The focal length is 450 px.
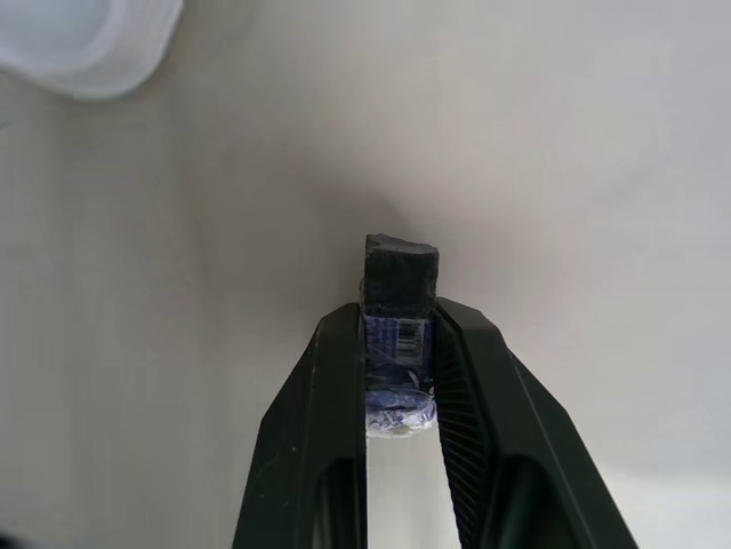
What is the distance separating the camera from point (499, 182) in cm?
10.1

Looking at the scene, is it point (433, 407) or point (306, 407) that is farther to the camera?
point (433, 407)

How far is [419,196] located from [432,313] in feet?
0.094

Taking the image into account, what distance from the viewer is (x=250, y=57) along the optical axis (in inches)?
3.81

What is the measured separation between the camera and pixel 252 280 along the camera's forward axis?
0.105m

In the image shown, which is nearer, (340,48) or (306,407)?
(306,407)

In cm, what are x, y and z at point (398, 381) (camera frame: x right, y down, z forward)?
(0.8, 2.1, 8.9)

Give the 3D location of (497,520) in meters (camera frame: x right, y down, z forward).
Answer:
(0.019, 0.035, 0.063)

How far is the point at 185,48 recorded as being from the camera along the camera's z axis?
0.312 feet

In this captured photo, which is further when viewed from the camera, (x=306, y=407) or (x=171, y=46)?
(x=171, y=46)

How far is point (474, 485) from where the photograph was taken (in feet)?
0.214

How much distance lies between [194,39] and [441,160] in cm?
5.9

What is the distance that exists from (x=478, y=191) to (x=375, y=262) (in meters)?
0.032

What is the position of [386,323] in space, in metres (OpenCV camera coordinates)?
(0.005, 0.010, 0.088)

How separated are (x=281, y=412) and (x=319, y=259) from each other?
45 mm

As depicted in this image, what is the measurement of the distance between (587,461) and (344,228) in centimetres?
6.5

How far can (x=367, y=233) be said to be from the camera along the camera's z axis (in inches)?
4.07

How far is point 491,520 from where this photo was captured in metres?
0.063

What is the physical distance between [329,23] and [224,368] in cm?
8.2

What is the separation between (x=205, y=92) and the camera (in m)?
0.098

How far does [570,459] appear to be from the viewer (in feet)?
0.198
